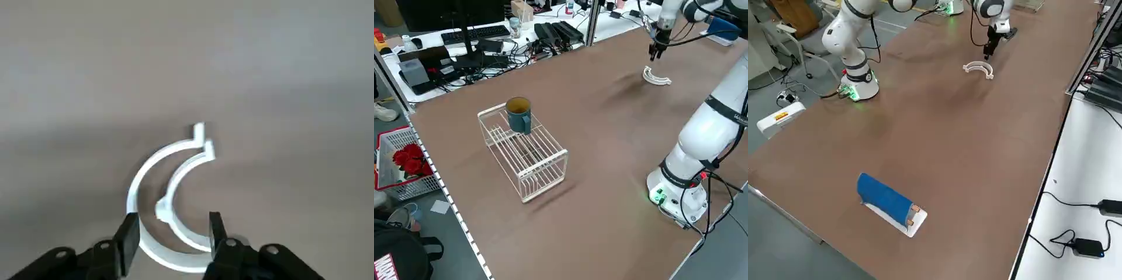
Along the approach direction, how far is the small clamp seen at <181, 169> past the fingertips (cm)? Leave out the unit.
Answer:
11
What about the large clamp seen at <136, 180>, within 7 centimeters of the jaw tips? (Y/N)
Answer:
N
